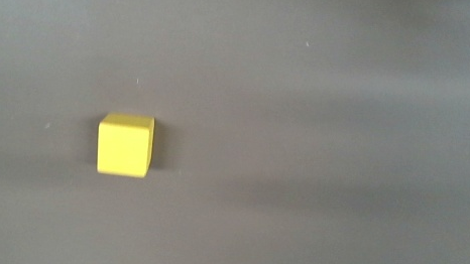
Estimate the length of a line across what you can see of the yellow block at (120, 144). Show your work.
Real size ≈ 5.3 cm
Edges: (98, 142), (152, 148)
Size in the image = sqrt((152 - 98)^2 + (148 - 142)^2) = 54 px
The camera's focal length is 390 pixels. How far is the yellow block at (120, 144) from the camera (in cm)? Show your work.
Depth = focal length * real size / size in the image = 390 * 5.3 / 54 = 38.3 cm
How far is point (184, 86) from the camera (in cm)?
40.4
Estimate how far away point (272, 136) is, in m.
0.418
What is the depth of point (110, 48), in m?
0.395
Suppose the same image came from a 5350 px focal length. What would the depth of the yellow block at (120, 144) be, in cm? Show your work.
Depth = focal length * real size / size in the image = 5350 * 5.3 / 54 = 525.1 cm
